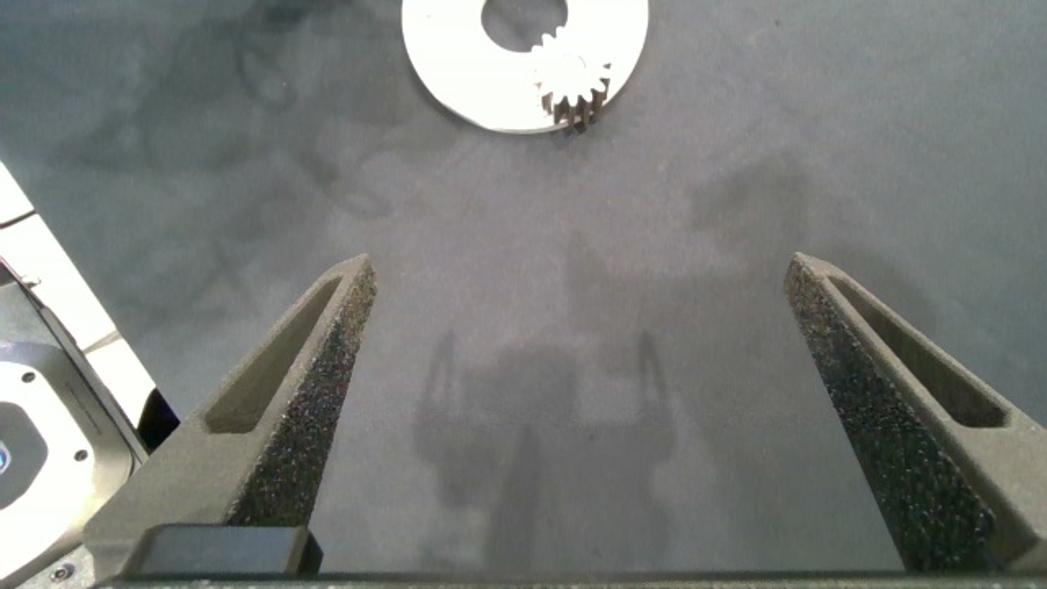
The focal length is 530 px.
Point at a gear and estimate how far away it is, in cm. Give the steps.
Pixel: (573, 82)
Opposite edges: (543, 107), (584, 56)
Apparent size = sqrt((584 - 543)^2 + (107 - 56)^2) = 65 px
Real size: about 3.1 cm
Depth = focal length * real size / apparent size = 530 * 3.1 / 65 = 25.3 cm
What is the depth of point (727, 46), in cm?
29.6
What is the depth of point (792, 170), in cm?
28.7
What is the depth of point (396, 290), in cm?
28.9
